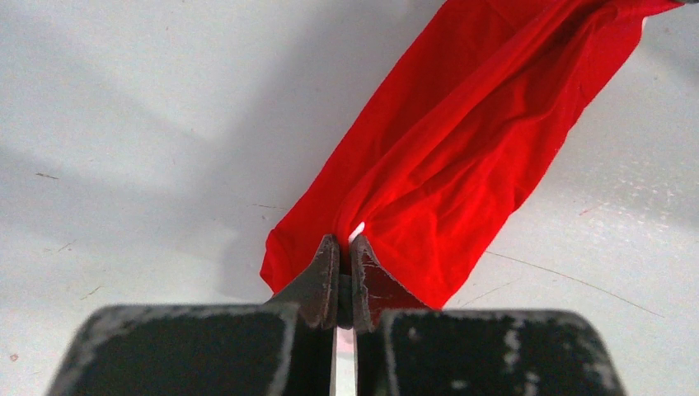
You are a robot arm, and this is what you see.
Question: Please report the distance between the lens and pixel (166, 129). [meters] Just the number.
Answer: 0.187

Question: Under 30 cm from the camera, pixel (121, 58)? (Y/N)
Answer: Y

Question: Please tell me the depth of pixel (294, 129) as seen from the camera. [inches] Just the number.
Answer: 7.5

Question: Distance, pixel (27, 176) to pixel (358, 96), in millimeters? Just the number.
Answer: 179

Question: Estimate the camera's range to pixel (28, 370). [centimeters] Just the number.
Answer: 19.8

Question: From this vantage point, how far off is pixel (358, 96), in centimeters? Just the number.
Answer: 19.2

